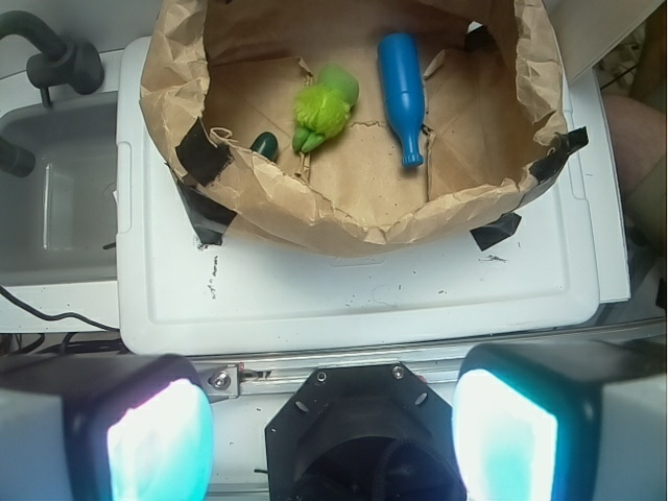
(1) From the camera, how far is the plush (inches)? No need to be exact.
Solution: 11
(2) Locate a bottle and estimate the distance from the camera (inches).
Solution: (402, 90), 11 inches
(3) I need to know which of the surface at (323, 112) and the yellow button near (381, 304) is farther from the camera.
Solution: No yellow button visible.
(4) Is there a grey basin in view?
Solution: Yes.
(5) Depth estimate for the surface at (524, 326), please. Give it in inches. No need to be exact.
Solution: 11
